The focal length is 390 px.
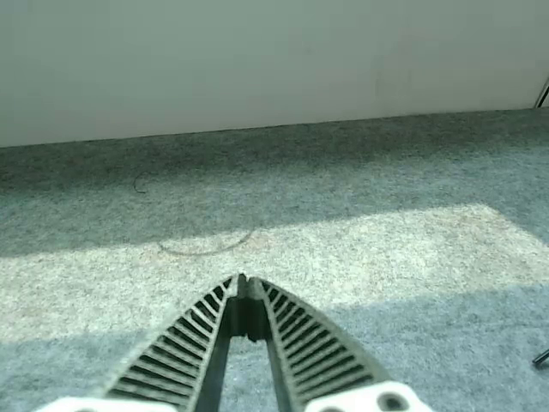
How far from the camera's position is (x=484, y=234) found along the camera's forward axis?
31.6cm

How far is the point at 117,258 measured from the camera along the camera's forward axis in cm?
29.7

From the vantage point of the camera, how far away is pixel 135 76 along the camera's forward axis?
0.408 meters

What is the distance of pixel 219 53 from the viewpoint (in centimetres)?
40.6

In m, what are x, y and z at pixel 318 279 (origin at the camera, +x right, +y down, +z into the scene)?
(0.025, 0.053, 0.280)

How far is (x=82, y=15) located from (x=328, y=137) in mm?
272

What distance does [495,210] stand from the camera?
0.339 m

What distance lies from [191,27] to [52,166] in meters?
0.201

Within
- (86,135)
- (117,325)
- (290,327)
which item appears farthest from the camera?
(86,135)

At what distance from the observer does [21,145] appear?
1.423 feet

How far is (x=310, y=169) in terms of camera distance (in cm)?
39.2

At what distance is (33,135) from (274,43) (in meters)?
0.284

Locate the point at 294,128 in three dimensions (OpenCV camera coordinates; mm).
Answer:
(13, -94, 462)

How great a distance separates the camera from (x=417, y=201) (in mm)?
351

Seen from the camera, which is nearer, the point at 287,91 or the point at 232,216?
the point at 232,216

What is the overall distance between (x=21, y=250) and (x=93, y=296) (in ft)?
0.289

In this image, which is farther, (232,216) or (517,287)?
(232,216)

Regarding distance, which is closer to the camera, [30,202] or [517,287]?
[517,287]

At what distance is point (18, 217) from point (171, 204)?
0.130 meters

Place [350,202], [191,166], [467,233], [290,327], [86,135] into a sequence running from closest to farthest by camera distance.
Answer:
1. [290,327]
2. [467,233]
3. [350,202]
4. [191,166]
5. [86,135]

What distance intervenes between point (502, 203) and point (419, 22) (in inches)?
8.38

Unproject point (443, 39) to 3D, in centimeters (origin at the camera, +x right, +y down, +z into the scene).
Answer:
(17.8, -18.6, 43.4)

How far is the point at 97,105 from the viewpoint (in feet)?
1.379
